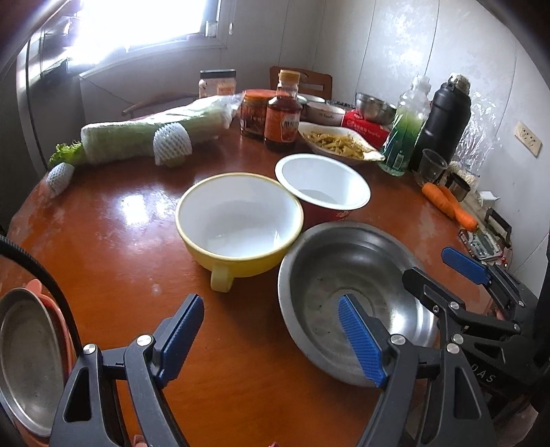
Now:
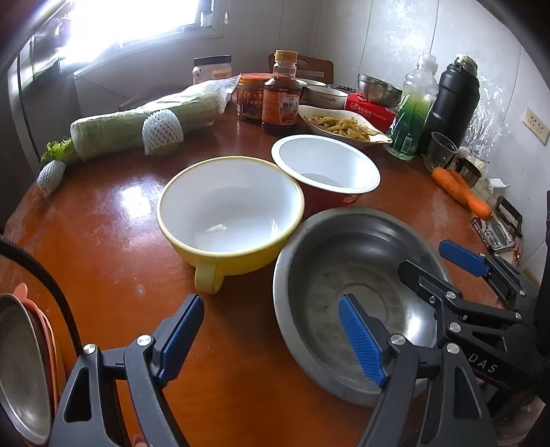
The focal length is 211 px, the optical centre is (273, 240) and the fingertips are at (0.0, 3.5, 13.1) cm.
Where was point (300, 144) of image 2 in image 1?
[300, 163]
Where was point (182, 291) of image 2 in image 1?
[194, 291]
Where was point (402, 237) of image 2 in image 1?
[389, 248]
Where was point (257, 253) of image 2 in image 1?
[263, 258]
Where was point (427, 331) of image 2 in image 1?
[409, 329]
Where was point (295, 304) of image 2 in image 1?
[295, 303]
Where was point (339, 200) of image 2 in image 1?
[333, 215]
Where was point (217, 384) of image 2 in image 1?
[226, 372]
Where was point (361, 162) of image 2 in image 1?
[354, 181]
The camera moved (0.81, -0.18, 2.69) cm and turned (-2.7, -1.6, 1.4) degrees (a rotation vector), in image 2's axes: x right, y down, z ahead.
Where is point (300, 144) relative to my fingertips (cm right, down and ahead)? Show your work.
Match in image 1: (300, 163)
Lens distortion: small
Without the rotation = (300, 163) rotated by (2.7, 1.6, -1.4) degrees = (305, 150)
Parallax in y = 150 - 144 = 6 px, too small to triangulate
Depth: about 21.9 cm
Right of the camera: about 3.1 cm
Down from the camera: about -10.7 cm
From the fingertips = (right, down, depth) - fingertips = (3.1, -10.7, 21.9) - (0.0, 3.5, 13.1) = (3.1, -14.2, 8.8) cm
Between the fingers? no
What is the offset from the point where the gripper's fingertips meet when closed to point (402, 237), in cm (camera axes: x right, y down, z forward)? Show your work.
Match in image 1: (389, 248)
Lens distortion: too large to triangulate
Depth: about 15.6 cm
Right of the camera: about 11.1 cm
Down from the camera: about -0.2 cm
From the fingertips = (right, down, depth) - fingertips = (11.1, -0.2, 15.6) - (0.0, 3.5, 13.1) = (11.1, -3.7, 2.5) cm
Between the fingers? no
